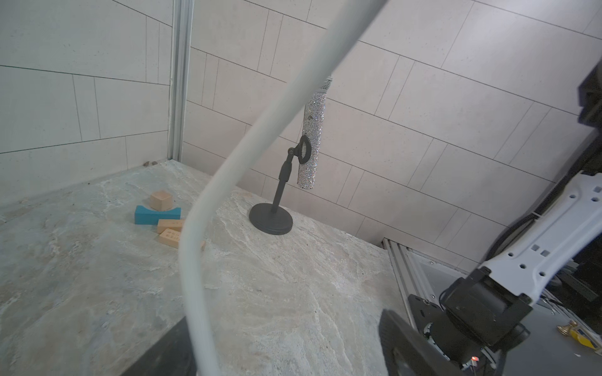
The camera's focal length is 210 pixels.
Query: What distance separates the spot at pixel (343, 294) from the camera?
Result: 0.409 meters
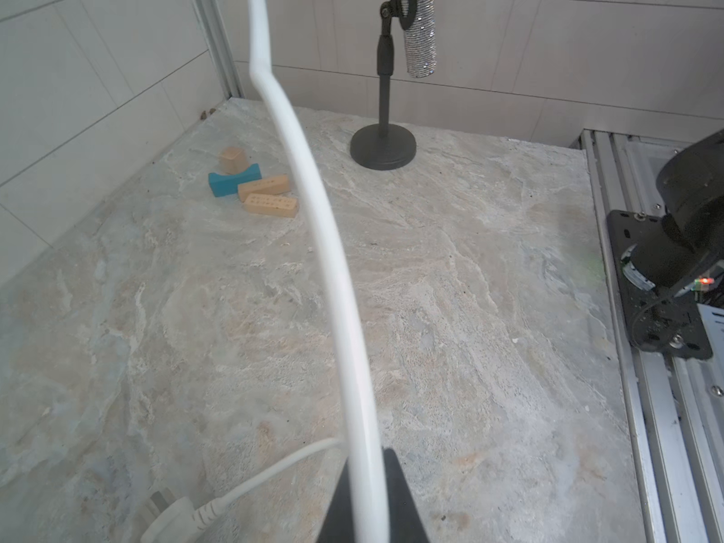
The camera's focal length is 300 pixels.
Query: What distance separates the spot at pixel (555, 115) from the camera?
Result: 0.557 meters
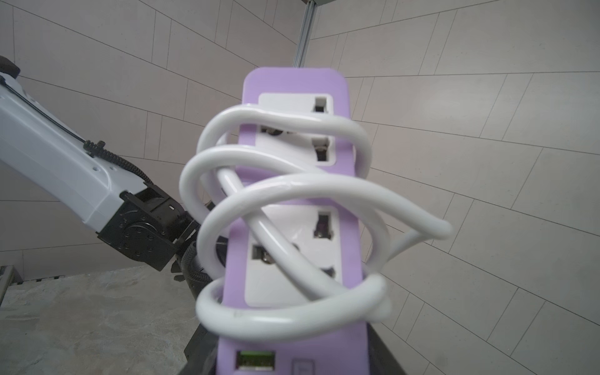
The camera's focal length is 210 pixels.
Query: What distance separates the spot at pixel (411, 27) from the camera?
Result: 0.576 meters
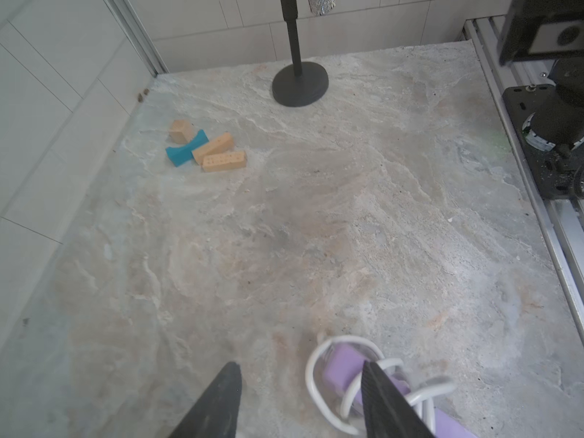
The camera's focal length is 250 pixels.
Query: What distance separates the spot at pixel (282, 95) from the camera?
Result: 0.497 meters
